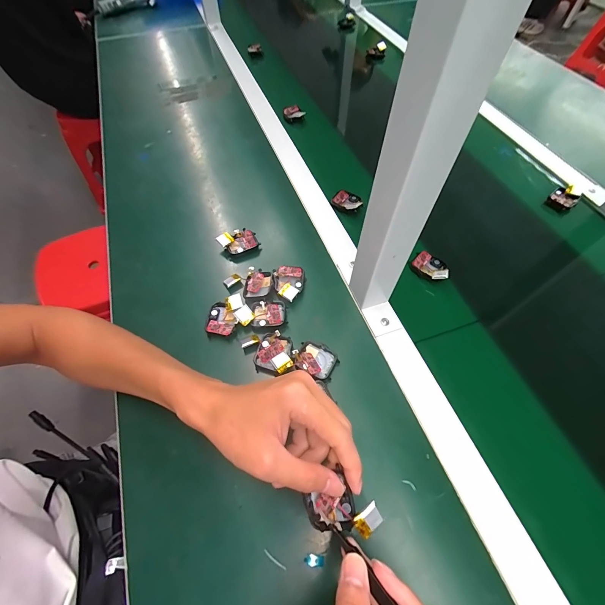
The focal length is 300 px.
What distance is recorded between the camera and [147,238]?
460mm

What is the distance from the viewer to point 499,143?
0.546m

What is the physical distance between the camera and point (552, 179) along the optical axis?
52.7 centimetres

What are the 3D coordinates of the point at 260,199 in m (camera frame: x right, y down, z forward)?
(-0.068, -0.165, 0.487)

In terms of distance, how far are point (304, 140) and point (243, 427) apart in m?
0.591

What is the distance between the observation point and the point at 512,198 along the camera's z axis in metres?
0.573

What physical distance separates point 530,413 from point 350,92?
4.023 ft

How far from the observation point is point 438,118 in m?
0.186

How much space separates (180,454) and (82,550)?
237mm

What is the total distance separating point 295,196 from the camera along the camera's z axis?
47.0 centimetres

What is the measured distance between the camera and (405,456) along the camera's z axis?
302 mm

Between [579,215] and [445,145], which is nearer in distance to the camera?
[445,145]

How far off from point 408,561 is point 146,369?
287 millimetres

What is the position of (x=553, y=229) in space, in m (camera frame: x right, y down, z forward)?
(0.454, -0.133, 0.548)

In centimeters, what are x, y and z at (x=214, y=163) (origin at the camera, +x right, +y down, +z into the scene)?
(-15.3, -24.3, 52.6)

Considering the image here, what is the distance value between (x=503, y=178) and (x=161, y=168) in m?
0.628

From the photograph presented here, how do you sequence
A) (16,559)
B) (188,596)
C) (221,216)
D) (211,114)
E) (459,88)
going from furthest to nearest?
(211,114), (221,216), (16,559), (188,596), (459,88)

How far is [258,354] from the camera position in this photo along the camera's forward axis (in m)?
0.346

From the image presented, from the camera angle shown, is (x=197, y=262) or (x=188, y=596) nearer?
(x=188, y=596)

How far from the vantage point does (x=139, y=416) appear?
308 millimetres

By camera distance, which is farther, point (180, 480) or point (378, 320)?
point (378, 320)

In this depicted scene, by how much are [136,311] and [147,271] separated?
0.210ft

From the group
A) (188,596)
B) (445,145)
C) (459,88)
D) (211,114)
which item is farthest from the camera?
(211,114)
